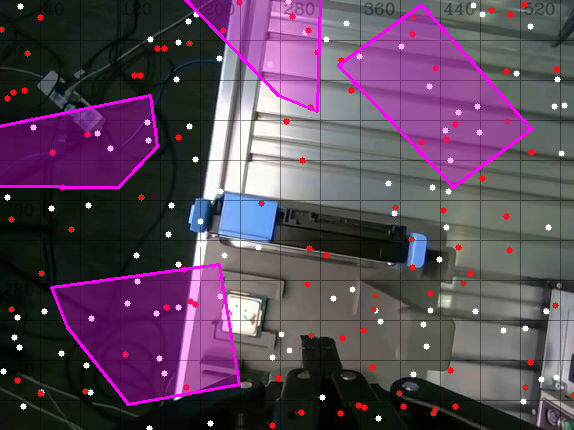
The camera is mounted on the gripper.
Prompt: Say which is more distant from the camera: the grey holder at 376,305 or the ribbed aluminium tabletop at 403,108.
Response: The ribbed aluminium tabletop

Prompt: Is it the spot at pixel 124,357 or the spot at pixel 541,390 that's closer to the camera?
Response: The spot at pixel 541,390

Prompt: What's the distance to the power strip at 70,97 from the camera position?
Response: 42.8 inches

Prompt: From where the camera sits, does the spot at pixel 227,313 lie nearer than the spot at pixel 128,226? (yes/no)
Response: Yes

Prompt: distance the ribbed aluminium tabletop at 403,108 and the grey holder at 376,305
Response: 7.4 inches

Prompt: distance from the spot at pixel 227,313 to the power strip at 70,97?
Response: 43.2 inches

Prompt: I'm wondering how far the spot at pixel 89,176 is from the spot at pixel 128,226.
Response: 7.9 inches

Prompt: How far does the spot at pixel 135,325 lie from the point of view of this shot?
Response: 44.0 inches

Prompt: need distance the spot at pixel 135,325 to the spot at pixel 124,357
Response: 4.3 inches

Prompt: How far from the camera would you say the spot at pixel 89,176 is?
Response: 44.0 inches

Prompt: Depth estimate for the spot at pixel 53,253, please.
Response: 43.7 inches

